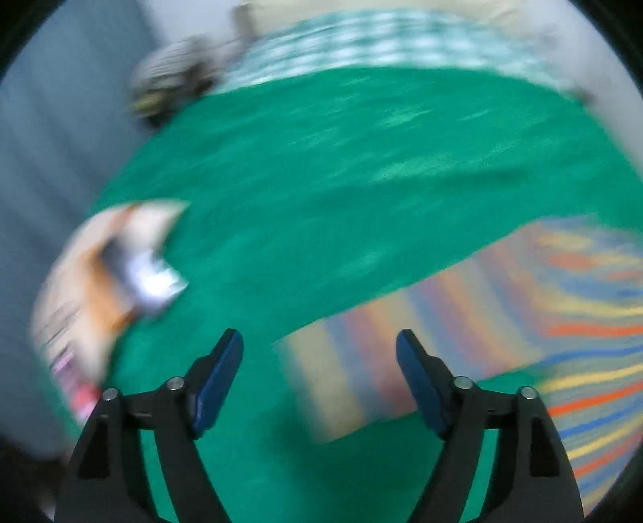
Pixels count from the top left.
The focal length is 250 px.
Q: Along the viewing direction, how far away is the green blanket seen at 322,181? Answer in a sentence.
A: The z-distance from the camera to the green blanket seen at 322,181 is 31.7 centimeters.
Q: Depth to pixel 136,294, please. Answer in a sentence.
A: From the viewpoint of this photo, pixel 136,294 is 27.7 centimeters away.
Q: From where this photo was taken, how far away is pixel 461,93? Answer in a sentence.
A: The depth at pixel 461,93 is 37.0 centimeters.
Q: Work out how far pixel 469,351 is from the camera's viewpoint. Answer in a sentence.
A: The z-distance from the camera to pixel 469,351 is 18.2 centimeters.
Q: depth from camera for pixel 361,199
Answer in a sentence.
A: From the viewpoint of this photo, pixel 361,199 is 28.8 centimeters away.
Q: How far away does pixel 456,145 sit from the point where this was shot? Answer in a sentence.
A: In this image, the depth of pixel 456,145 is roughly 29.7 centimeters.
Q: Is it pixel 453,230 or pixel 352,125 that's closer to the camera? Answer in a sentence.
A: Measured from the camera, the closer of pixel 453,230 and pixel 352,125 is pixel 453,230.
